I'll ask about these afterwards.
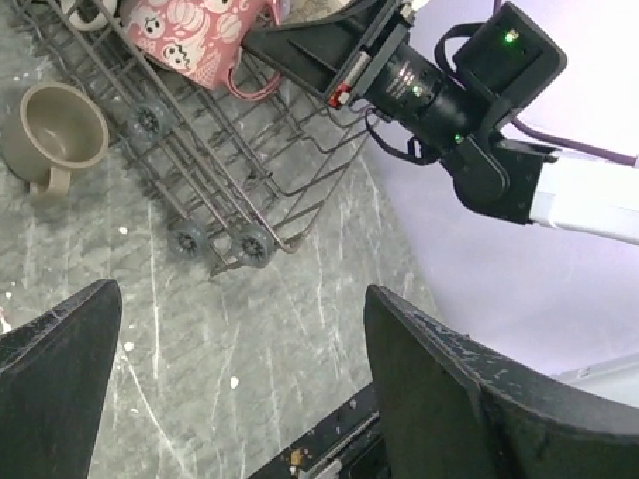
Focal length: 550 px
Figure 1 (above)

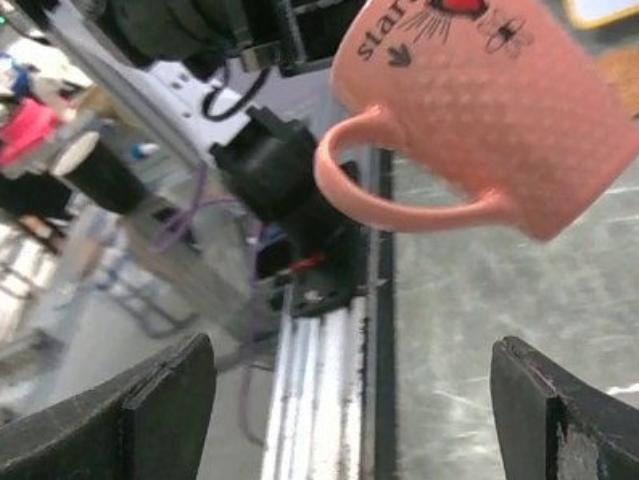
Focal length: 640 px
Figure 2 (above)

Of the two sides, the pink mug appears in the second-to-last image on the left.
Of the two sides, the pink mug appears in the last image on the right.
